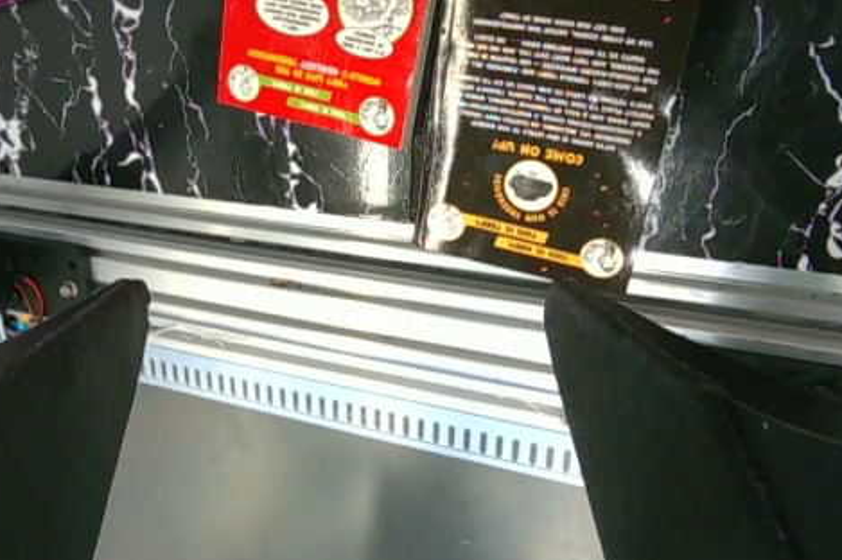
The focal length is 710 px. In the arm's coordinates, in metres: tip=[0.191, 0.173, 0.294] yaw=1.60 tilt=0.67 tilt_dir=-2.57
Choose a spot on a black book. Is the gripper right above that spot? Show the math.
Black book: at (570, 11)
Spot straight below the gripper: (535, 104)
Error right in the image ≈ 0.014 m
Error up in the image ≈ 0.049 m
Image right, in the arm's axes = (cos(yaw), sin(yaw)) = (cos(1.60), sin(1.60)) = (-0.029, 1.000)
Image up, in the arm's axes = (-sin(yaw), cos(yaw)) = (-1.000, -0.029)
Move = error right × image right + error up × image up = 0.014 × (-0.029, 1.000) + 0.049 × (-1.000, -0.029) = (-0.049, 0.013) m
New position = tip + move = (0.191, 0.173) + (-0.049, 0.013) = (0.142, 0.186) m
Distance to move = √((-0.049)² + 0.013²) = 0.051 m
Lined up (within 0.02 m)? 0.051 ≥ 0.02, so no
